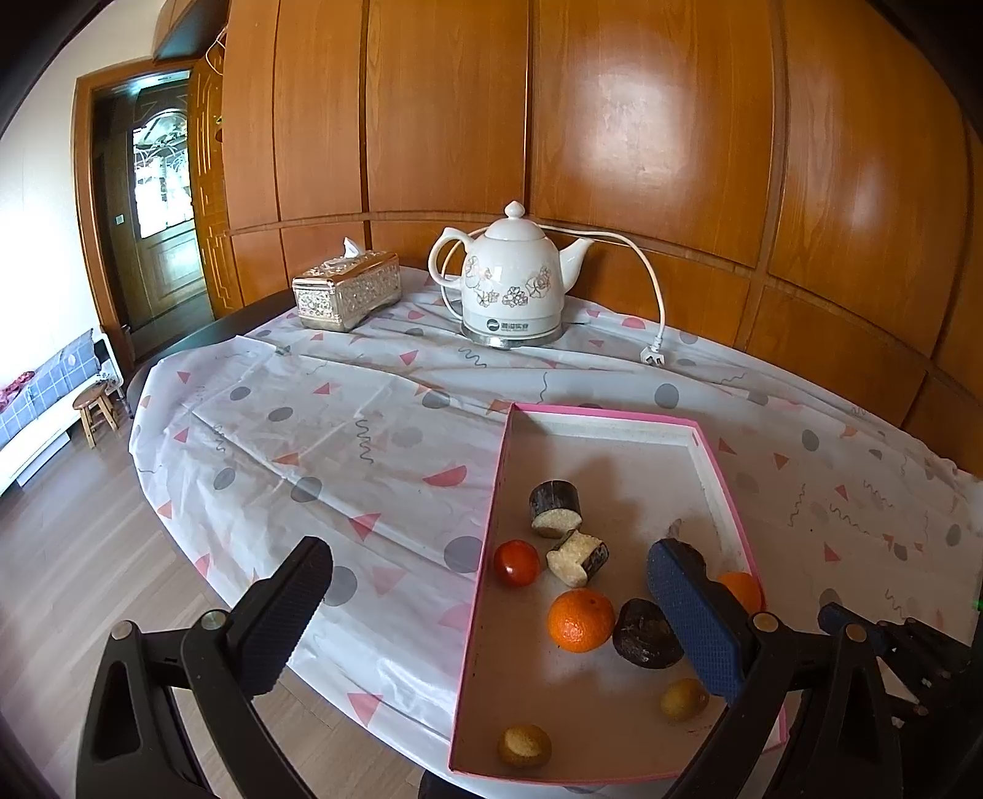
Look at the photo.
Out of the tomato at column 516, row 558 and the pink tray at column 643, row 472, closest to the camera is the tomato.
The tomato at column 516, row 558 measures 2.8 cm across.
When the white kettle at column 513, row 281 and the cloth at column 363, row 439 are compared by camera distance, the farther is the white kettle.
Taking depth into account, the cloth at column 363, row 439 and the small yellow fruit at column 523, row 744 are 29.2 cm apart.
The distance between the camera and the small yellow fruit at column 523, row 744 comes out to 13.1 cm.
